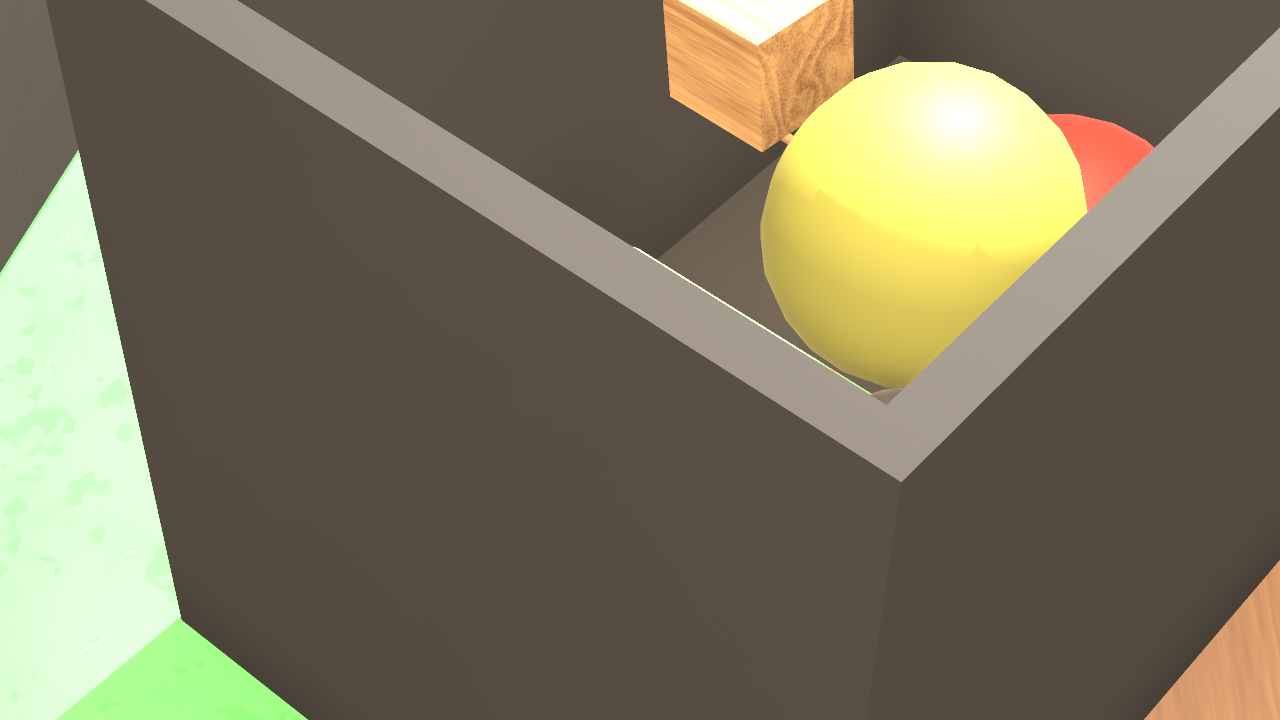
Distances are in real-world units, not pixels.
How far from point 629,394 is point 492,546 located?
7.9 cm

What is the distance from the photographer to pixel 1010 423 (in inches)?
15.59

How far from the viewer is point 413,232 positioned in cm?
42.4

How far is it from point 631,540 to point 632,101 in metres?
0.229

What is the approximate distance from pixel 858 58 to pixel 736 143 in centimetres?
5.9

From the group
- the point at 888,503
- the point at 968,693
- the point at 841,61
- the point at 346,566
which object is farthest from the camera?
the point at 841,61

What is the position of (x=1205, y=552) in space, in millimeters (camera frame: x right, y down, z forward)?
(129, 44, 560)

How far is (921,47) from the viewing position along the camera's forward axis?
0.750 meters

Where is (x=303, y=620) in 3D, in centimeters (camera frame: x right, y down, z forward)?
(-7.7, 6.0, 56.3)

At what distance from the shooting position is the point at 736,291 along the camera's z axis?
691mm

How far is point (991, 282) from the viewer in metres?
0.534

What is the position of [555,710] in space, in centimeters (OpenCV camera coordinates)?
(-1.7, 7.1, 49.9)

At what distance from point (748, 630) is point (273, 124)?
122 mm

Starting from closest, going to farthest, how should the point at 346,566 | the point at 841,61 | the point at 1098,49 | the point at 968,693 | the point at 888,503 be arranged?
the point at 888,503, the point at 968,693, the point at 346,566, the point at 841,61, the point at 1098,49

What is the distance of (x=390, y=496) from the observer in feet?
1.615

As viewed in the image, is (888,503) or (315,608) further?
(315,608)

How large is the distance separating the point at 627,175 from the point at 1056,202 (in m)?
0.153

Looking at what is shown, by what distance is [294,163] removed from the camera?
43.8cm

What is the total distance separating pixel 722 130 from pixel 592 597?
10.16 inches

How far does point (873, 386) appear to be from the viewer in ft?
2.193

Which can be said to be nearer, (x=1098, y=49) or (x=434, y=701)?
(x=434, y=701)

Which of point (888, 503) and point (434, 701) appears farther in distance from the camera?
point (434, 701)

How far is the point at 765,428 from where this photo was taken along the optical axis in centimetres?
38.5
